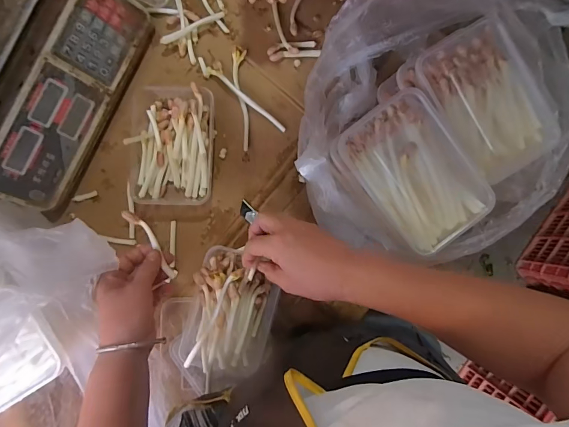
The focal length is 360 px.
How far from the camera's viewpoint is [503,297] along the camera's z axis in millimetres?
321

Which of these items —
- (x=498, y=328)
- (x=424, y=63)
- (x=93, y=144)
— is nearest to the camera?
(x=498, y=328)

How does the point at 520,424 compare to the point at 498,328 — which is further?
the point at 498,328

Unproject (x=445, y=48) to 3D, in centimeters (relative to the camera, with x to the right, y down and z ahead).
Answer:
(17.8, -18.2, 39.4)

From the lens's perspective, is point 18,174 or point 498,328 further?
point 18,174

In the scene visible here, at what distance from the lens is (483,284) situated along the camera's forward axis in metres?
0.331

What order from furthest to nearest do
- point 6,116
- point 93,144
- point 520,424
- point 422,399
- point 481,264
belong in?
point 481,264 > point 93,144 > point 6,116 > point 422,399 > point 520,424

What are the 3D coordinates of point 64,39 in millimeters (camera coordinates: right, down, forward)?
(-284, -225, 461)

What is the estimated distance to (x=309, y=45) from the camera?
534mm

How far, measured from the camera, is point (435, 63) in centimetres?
39.3

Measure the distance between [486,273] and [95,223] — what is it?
52.24 inches

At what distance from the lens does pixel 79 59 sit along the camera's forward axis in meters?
0.470

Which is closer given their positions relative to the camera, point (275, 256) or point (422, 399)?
point (422, 399)

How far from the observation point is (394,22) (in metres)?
0.447

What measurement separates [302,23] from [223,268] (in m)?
0.380

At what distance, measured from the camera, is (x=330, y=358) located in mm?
392

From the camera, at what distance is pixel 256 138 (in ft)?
1.756

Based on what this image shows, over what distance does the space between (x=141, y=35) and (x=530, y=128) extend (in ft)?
1.685

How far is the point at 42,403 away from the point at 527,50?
0.806m

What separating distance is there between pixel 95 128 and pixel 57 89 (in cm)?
6.5

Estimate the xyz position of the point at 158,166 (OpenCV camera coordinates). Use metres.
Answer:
(-0.179, -0.067, 0.510)

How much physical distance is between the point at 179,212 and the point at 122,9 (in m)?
0.286

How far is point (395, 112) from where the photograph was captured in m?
0.393
